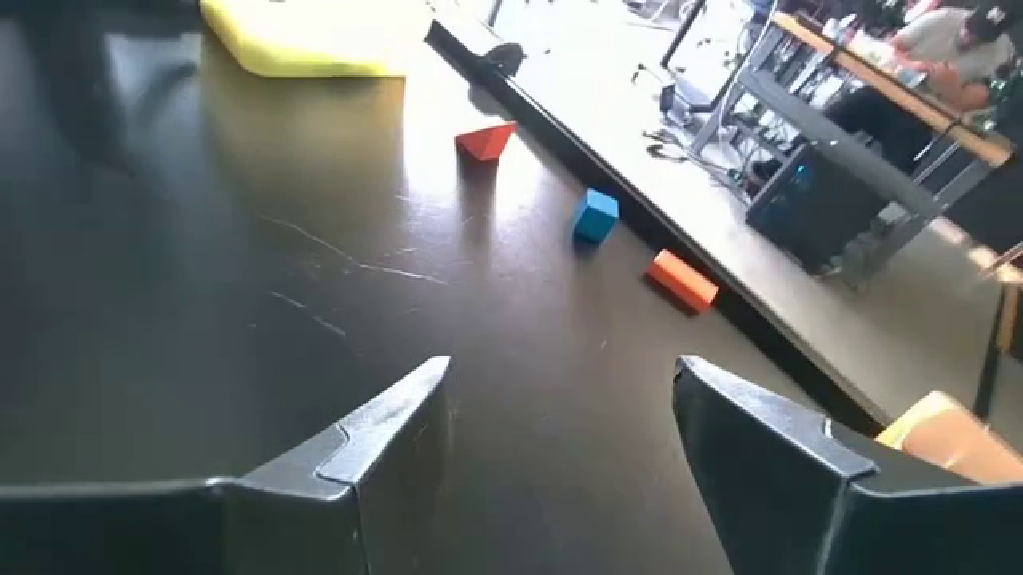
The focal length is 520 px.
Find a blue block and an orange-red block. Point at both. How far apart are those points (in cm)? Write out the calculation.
Blue block: at (595, 216), depth ≈ 45.4 cm
Orange-red block: at (683, 278), depth ≈ 45.5 cm
Offset across the image ≈ 9.4 cm
Depth offset = 45.5 − 45.4 = 0.1 cm
Straight-line distance = √(offset across the image² + depth offset²) = √(9.4² + 0.1²) = 9.4 cm
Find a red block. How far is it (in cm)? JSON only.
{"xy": [483, 141], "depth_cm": 47.4}
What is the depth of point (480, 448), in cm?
28.3
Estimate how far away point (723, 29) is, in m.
2.98
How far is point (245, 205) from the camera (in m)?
0.34
